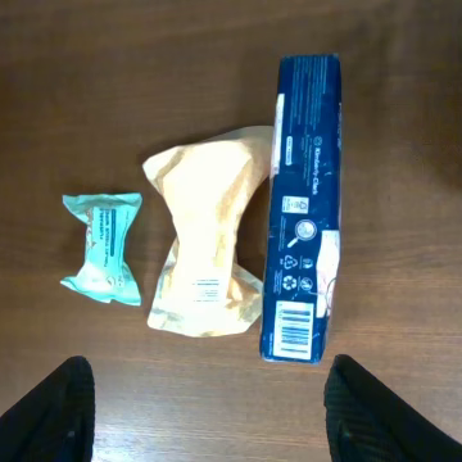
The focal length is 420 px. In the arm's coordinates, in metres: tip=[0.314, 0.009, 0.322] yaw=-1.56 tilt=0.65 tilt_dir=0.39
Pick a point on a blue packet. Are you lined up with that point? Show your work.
Blue packet: pixel (104, 281)
Going straight down, the gripper lands at: (309, 316)
Gap right in the image: about -0.210 m
Gap up in the image: about 0.028 m
Image right, in the arm's axes = (cos(yaw), sin(yaw)) = (cos(-1.56), sin(-1.56)) = (0.011, -1.000)
Image up, in the arm's axes = (-sin(yaw), cos(yaw)) = (1.000, 0.011)
Move = gap right * image right + gap up * image up = -0.210 * (0.011, -1.000) + 0.028 * (1.000, 0.011) = (0.026, 0.210) m
New position = tip + move = (0.314, 0.009) + (0.026, 0.210) = (0.340, 0.219) m
Distance to move = sqrt(0.026^2 + 0.210^2) = 0.212 m
Lined up (within 0.02 m)? 0.212 >= 0.02, so no
